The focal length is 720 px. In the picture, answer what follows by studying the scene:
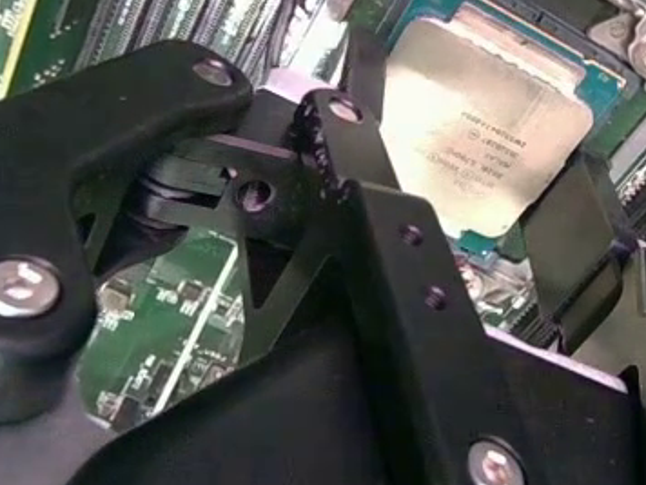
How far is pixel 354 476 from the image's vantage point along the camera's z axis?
67 millimetres

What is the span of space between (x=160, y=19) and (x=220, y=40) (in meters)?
0.01

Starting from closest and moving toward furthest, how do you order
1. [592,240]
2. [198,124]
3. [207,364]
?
1. [198,124]
2. [592,240]
3. [207,364]

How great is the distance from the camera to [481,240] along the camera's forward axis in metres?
0.16

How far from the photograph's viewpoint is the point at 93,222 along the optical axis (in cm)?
9.2

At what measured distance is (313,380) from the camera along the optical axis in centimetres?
7.4

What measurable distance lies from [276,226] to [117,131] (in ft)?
0.10

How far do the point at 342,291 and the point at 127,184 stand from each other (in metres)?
0.03

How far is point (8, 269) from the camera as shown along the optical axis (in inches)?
2.64

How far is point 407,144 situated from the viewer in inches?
5.87

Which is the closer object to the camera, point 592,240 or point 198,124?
point 198,124

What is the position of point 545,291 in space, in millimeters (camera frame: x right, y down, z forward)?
(43, 10, 137)

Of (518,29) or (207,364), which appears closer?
(518,29)

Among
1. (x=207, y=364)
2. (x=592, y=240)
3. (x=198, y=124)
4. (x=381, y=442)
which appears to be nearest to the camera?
(x=381, y=442)

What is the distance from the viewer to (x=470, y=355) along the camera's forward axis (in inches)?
2.95

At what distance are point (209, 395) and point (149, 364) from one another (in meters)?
0.15

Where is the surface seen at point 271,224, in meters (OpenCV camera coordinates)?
(-0.008, -0.003, 0.111)

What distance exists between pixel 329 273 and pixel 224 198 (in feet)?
0.08

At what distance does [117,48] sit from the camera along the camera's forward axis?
155 millimetres

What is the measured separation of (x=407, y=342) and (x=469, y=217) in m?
0.09

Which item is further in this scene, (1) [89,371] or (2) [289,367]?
(1) [89,371]

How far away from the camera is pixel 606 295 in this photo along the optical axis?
0.389ft

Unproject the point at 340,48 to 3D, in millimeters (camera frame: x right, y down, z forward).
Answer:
(4, -41, 148)
